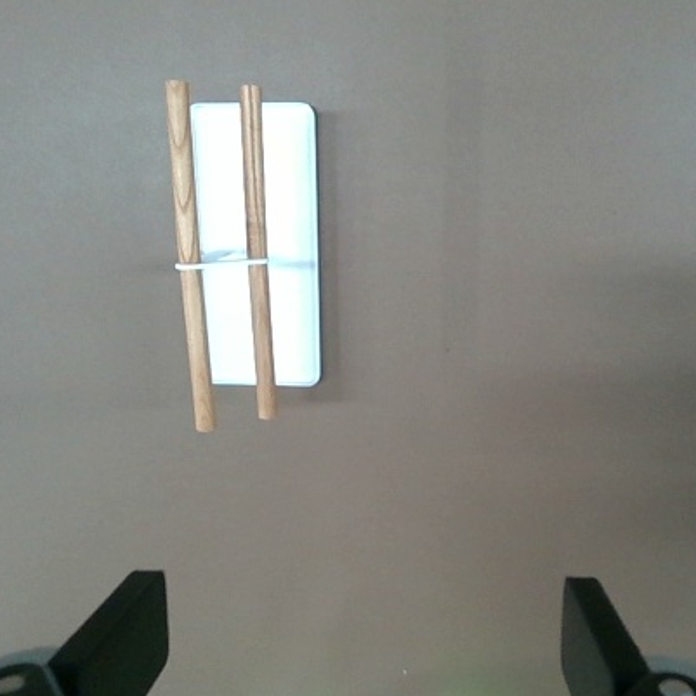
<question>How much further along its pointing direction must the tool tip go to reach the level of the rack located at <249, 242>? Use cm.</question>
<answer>approx. 33.1 centimeters</answer>
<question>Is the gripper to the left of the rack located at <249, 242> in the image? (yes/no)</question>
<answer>no</answer>
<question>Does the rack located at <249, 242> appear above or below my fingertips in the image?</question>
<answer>above</answer>
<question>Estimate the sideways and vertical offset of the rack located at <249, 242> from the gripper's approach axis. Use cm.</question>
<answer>left 10.5 centimeters, up 12.0 centimeters</answer>
